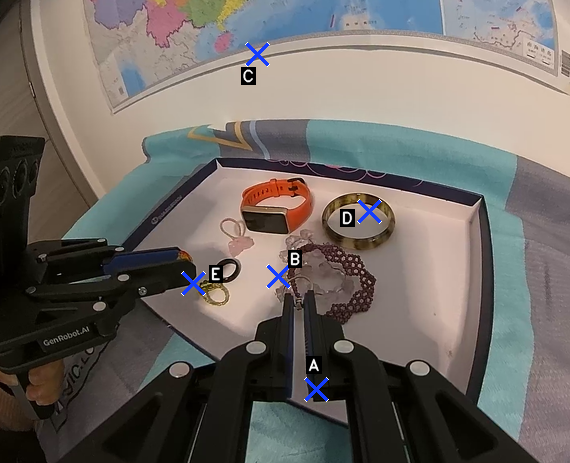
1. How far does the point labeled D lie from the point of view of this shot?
That's 0.209 metres.
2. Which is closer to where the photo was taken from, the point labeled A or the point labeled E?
The point labeled A is closer.
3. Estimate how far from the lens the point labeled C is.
Estimated at 0.258 metres.
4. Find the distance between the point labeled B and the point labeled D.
It comes to 0.099 metres.
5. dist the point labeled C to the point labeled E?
I'd say 0.285 metres.
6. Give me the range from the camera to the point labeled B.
0.182 metres.
